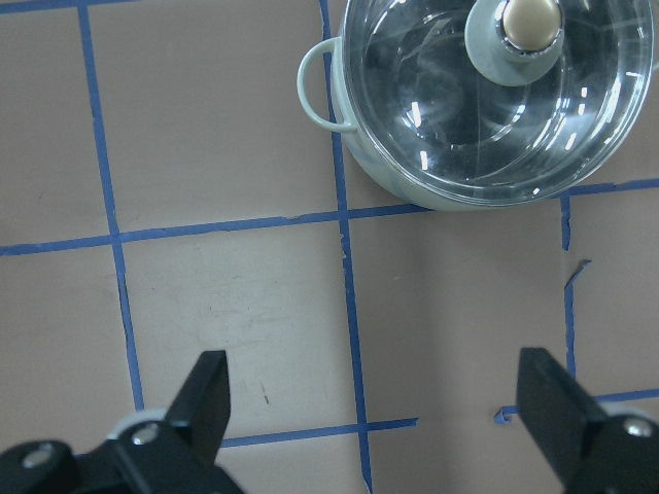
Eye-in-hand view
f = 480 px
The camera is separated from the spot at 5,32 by 47.7 centimeters.
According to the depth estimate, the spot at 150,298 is 51.0 centimeters from the camera.
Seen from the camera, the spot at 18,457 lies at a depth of 9.1 centimeters.
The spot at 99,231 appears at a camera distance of 50.0 centimeters.
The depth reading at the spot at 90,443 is 52.2 centimeters.
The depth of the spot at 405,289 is 51.8 centimeters.
